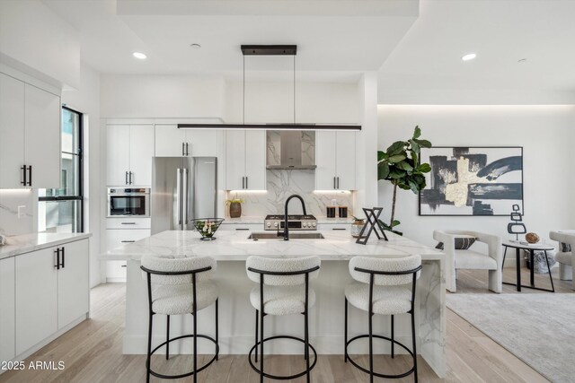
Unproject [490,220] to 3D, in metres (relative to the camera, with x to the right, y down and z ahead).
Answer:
(3.77, 0.54, 5.02)

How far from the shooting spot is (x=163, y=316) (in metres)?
2.33

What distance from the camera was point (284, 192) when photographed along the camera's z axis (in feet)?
15.9

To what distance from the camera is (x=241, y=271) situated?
2.34 meters

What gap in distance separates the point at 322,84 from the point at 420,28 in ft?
5.92

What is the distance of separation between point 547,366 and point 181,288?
9.99 feet

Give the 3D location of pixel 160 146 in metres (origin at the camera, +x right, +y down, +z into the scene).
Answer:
(-1.99, -0.70, 4.22)

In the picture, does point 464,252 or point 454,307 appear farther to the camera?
point 464,252

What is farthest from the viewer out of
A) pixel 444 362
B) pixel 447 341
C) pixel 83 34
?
pixel 83 34

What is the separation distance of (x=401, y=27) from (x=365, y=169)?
202 centimetres

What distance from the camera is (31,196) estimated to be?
9.70 feet

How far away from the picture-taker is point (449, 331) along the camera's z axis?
280 cm

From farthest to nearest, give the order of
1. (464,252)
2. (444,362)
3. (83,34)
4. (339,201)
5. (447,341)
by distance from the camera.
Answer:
1. (339,201)
2. (464,252)
3. (83,34)
4. (447,341)
5. (444,362)

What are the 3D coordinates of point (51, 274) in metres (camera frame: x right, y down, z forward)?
(-2.20, 0.77, 2.52)

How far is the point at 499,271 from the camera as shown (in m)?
3.76

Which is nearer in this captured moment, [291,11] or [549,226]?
[291,11]

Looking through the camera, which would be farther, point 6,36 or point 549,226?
point 549,226

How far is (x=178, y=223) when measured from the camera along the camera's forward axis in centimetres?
413

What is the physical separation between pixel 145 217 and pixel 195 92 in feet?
6.89

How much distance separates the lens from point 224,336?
2357mm

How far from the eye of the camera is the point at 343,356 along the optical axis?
7.65 feet

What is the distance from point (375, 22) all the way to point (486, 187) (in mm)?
4172

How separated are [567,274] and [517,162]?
1992 mm
